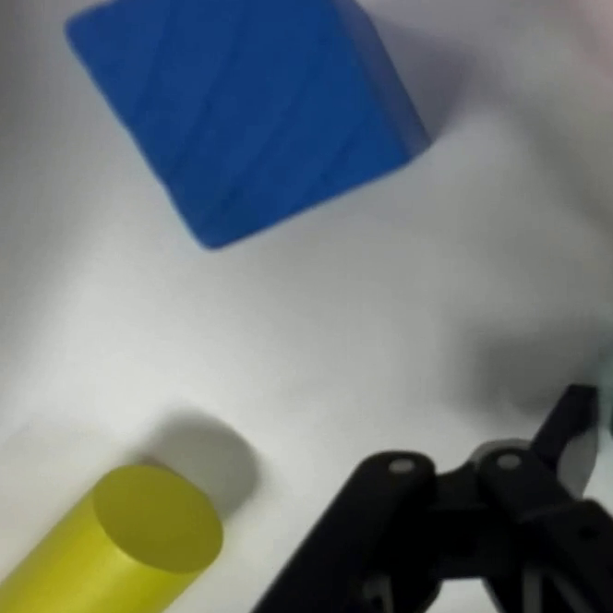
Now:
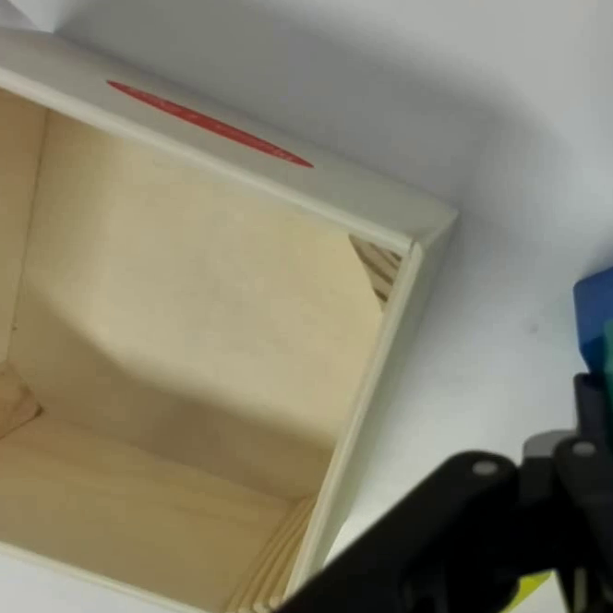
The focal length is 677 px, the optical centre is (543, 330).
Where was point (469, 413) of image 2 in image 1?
[78, 299]
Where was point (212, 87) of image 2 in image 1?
out of view
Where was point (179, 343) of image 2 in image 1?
out of view
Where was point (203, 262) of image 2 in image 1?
out of view
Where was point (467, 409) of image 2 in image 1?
[73, 292]
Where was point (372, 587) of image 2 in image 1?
on the gripper
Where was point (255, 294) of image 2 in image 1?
out of view
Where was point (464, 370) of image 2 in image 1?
[60, 222]
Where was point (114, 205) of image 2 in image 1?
out of view
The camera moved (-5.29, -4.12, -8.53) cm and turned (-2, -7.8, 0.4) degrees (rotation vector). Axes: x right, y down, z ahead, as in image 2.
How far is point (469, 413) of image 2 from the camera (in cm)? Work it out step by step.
Match in image 1: (78, 299)
Lens distortion: small
With the camera's turn undone = (78, 299) rotated by (2, 7.8, -0.4) degrees = (202, 281)
Disparity in x = 202 - 469 = -267 px
Pixels from centre = 202 - 543 = -341 px
Depth = (focal length × move right - pixels from centre × move ahead) / disparity = (677 × (-5.29) - (-341) × (-8.53)) / (-267) = (-3581.33 - 2908.73) / (-267) = -6490.06 / (-267) = 24.3 cm
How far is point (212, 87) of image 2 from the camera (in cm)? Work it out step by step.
Match in image 1: out of view, so can't triangulate
Depth by eye ≈ 21.0 cm
